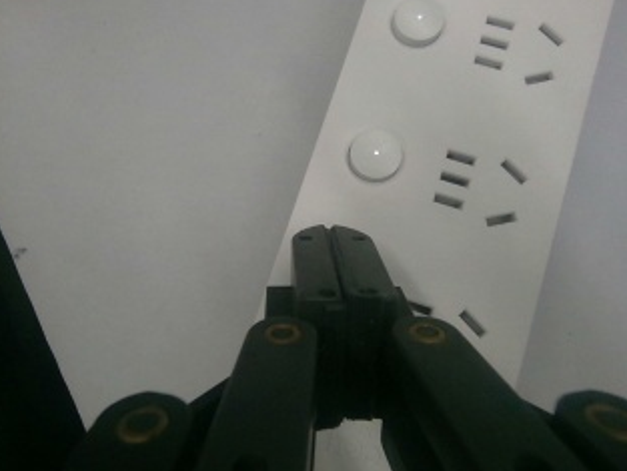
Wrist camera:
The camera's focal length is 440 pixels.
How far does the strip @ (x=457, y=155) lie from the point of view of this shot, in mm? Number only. 122
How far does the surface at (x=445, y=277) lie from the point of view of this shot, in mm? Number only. 116
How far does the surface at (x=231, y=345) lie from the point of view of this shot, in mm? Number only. 142
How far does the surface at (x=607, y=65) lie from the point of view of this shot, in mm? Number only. 160
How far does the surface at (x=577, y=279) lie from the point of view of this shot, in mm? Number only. 147
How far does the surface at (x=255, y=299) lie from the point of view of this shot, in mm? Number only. 145
